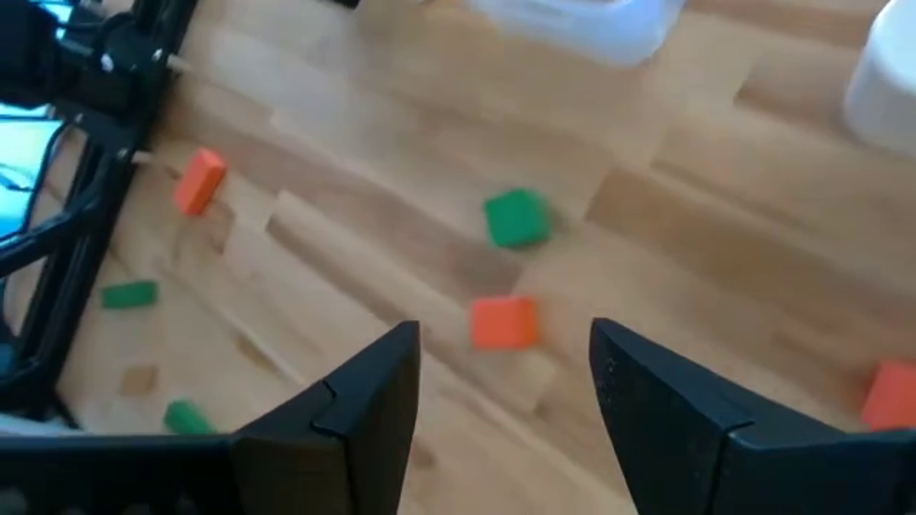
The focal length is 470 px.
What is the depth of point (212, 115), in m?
0.458
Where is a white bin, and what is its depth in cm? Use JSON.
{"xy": [616, 29], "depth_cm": 23.3}
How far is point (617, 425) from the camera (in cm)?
9.1
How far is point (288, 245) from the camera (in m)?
0.397
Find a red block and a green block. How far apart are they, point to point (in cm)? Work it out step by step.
Red block: at (889, 412), depth: about 20.7 cm
Green block: at (517, 212), depth: about 27.6 cm
Gap across the image: about 18.6 cm
Depth gap = 27.6 - 20.7 = 6.9 cm
Straight-line distance = sqrt(gap across the image^2 + depth gap^2) = sqrt(18.6^2 + 6.9^2) = 19.8 cm
